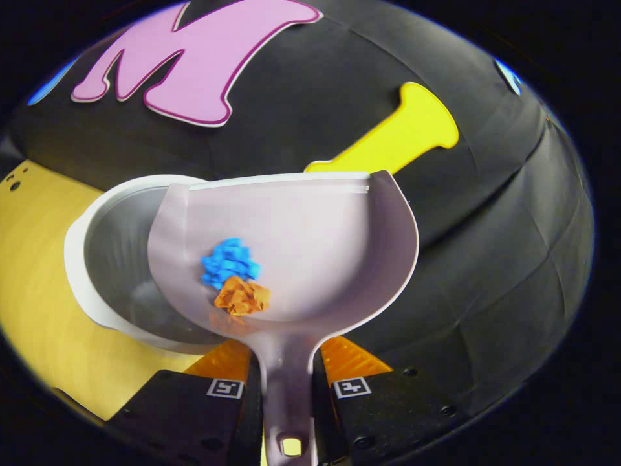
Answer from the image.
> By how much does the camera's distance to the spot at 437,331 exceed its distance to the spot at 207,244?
38.6 cm
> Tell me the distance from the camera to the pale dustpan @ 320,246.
15.9 cm
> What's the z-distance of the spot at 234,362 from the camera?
8.3 cm
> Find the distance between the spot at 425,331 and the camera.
55.7 cm
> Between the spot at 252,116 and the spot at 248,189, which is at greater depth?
the spot at 252,116
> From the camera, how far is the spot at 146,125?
20.0 cm
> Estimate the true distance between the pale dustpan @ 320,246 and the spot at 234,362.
11.0 cm
